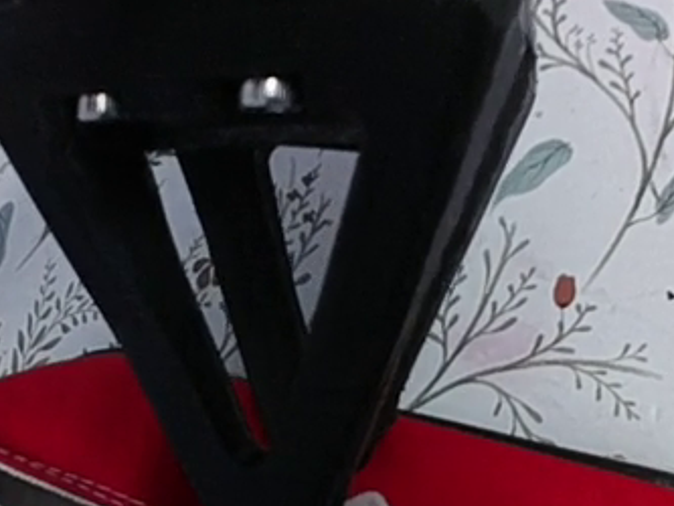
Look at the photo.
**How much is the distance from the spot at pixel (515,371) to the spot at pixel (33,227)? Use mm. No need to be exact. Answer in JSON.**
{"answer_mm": 186}

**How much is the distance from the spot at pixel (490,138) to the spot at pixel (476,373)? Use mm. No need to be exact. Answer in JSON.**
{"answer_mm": 91}

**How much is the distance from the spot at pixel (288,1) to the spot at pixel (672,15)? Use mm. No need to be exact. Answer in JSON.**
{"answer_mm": 158}

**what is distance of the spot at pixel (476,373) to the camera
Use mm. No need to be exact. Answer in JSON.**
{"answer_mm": 154}

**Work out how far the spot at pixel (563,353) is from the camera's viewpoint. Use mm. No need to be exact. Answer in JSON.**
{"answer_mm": 148}

